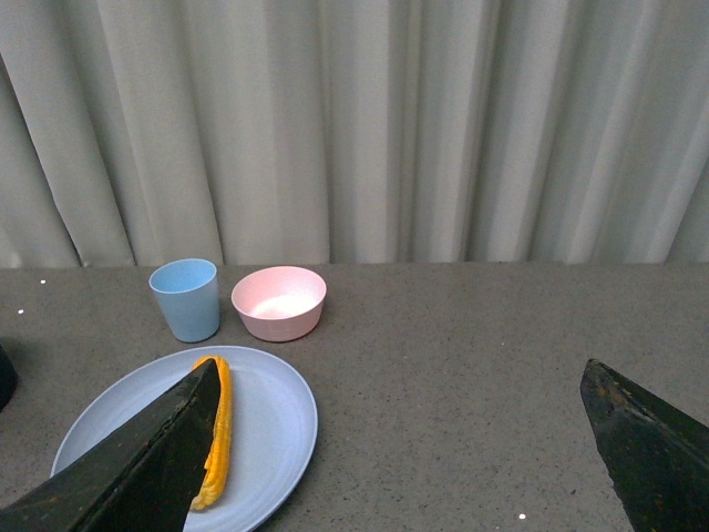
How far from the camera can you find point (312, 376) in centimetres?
48.5

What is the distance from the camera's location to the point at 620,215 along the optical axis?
0.69 meters

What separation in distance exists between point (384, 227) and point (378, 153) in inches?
4.64

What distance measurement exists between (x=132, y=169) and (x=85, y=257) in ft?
0.58

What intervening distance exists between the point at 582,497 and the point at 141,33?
660 mm

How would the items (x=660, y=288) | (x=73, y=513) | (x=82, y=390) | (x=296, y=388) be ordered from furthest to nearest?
(x=660, y=288) > (x=82, y=390) > (x=296, y=388) > (x=73, y=513)

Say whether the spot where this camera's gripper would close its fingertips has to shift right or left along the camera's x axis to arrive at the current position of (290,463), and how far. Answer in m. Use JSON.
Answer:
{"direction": "left", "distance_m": 0.063}

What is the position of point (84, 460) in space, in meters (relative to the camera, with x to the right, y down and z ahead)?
(-0.042, 0.029, 0.068)

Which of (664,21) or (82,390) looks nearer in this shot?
(82,390)

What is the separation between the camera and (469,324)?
0.57m

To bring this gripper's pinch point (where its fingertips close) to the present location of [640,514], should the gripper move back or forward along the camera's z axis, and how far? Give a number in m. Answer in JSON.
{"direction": "back", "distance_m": 0.018}

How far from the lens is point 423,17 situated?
566mm

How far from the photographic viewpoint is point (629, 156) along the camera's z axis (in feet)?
2.08

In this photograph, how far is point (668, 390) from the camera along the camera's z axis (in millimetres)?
462

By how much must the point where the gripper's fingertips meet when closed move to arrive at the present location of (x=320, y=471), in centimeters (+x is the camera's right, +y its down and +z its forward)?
(-3.8, 15.1, 28.0)

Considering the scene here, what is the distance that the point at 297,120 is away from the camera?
1.940ft

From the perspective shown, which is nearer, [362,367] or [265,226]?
[362,367]

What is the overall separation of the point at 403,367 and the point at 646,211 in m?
0.48

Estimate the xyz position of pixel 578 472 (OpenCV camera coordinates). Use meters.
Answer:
(0.193, 0.174, 0.378)

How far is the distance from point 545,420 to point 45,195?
71.9cm

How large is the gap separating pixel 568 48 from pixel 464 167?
0.20 metres

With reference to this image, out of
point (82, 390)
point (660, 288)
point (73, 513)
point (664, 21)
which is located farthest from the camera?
point (660, 288)

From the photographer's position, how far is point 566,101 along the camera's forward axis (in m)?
0.62

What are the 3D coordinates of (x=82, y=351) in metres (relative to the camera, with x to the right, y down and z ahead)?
(-0.329, 0.097, 0.528)

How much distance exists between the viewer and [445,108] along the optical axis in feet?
1.99

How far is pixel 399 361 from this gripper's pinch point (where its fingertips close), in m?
0.41

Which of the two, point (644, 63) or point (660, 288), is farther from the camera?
point (660, 288)
